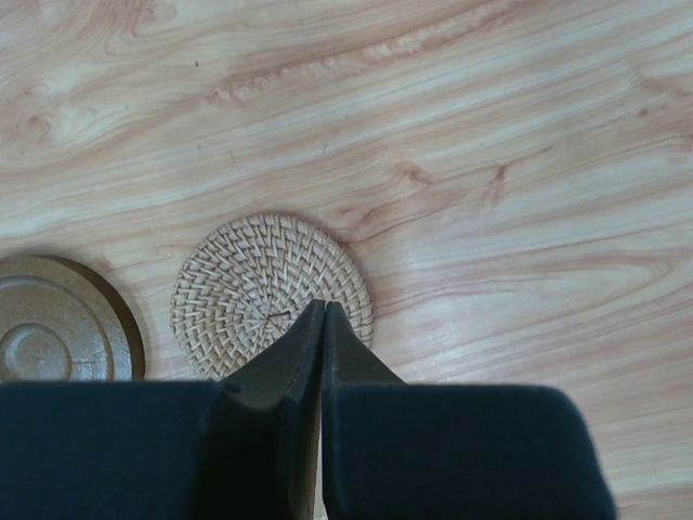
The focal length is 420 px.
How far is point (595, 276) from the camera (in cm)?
19.4
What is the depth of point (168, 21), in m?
0.199
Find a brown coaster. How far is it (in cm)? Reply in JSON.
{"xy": [68, 329], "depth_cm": 20.7}
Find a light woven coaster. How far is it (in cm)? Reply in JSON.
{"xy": [249, 281], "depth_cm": 20.2}
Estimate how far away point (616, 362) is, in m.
0.196
